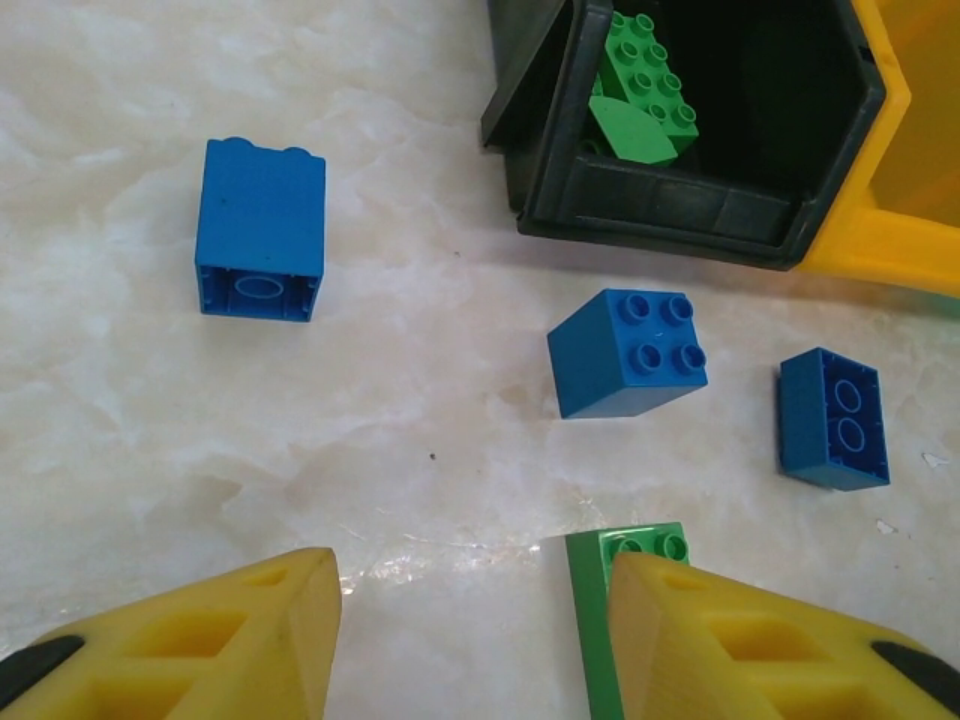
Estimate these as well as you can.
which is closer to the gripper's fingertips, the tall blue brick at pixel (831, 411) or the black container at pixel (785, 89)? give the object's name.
The tall blue brick.
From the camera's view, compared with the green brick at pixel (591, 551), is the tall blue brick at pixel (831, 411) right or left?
Right.
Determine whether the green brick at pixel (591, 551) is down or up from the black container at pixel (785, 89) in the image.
Down.
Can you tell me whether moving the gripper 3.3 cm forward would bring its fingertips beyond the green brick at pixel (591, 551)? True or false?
False.
